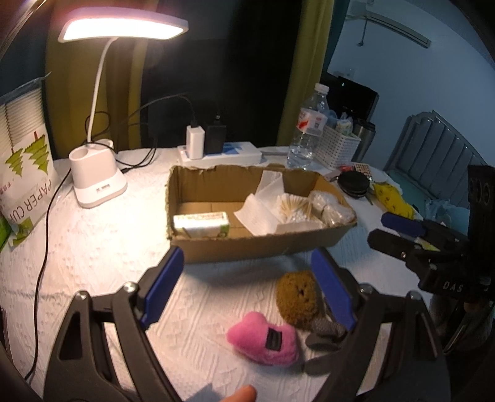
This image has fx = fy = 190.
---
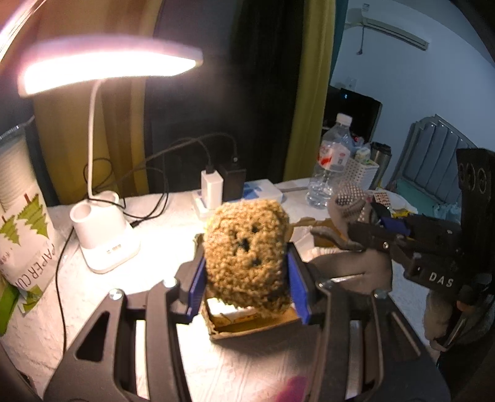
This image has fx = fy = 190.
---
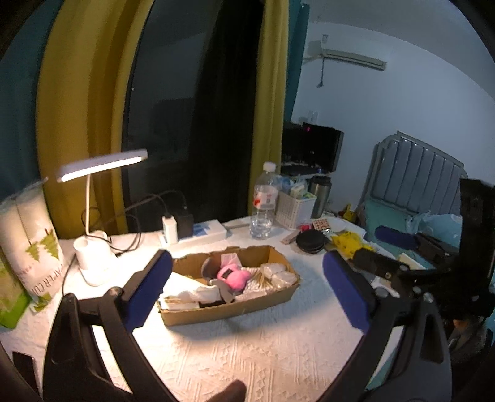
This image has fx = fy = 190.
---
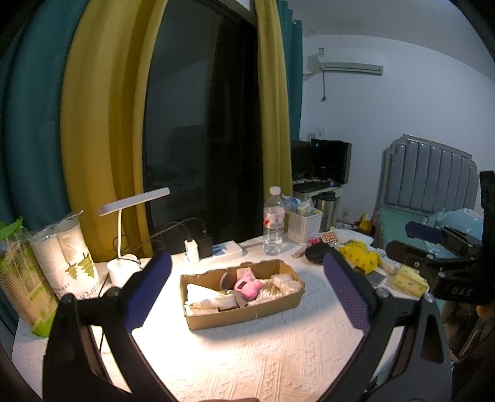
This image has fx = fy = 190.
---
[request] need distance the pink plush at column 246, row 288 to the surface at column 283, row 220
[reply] 249mm
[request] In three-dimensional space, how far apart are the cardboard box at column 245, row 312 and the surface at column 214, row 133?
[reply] 922mm
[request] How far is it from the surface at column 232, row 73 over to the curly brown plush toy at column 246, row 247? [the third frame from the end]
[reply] 797mm
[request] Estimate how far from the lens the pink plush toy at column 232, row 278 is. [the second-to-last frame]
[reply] 335mm
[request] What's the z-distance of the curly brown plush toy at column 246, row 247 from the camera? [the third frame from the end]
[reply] 99mm
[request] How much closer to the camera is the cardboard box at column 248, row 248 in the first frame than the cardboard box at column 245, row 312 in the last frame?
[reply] 115mm
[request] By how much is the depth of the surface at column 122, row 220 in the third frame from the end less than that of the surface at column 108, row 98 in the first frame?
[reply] 83mm
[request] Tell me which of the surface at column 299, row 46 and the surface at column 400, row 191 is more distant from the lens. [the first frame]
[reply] The surface at column 299, row 46
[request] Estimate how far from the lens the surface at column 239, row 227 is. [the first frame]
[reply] 279mm
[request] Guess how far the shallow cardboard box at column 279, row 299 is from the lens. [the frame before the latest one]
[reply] 325mm
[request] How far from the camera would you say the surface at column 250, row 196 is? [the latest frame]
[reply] 1256mm
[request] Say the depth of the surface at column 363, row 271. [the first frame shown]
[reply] 254mm
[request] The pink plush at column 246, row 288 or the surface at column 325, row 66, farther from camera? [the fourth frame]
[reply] The surface at column 325, row 66
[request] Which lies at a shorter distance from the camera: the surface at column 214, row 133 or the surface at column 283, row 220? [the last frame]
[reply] The surface at column 283, row 220
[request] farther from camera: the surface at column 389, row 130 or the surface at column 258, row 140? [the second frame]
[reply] The surface at column 389, row 130
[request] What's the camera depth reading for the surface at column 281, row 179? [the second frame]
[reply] 1103mm
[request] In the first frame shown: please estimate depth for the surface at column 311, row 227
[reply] 227mm
